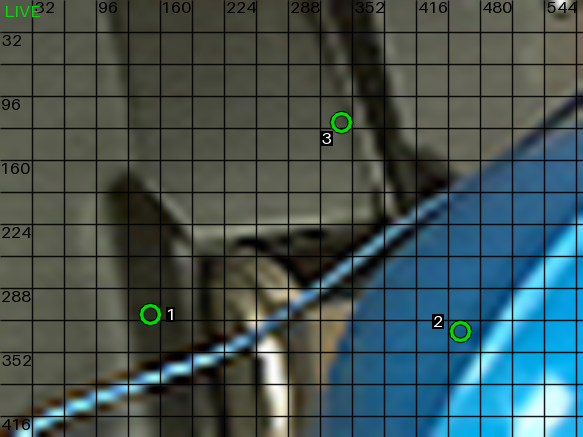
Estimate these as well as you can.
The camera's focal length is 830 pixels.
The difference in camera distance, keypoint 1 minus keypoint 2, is 10.7 inches.
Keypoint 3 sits 22.8 inches from the camera.
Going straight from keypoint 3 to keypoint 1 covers 9.4 inches.
